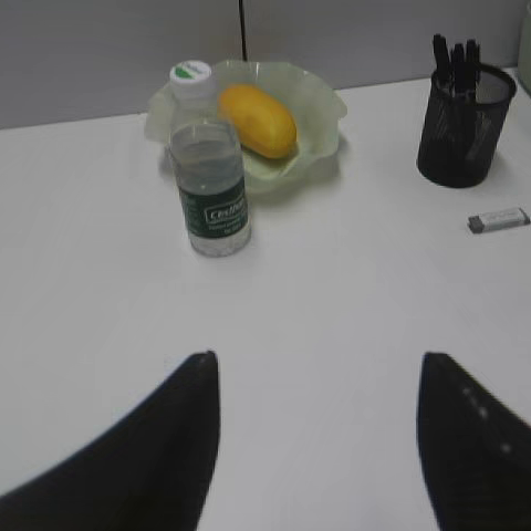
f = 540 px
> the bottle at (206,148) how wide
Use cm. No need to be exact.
Something like 6 cm.
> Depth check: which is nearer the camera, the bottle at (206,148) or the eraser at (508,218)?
It's the bottle.
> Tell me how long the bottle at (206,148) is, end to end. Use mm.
It measures roughly 174 mm.
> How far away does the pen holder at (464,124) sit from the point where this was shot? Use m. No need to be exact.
0.52 m or so.
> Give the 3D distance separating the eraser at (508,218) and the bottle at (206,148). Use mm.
approx 298 mm
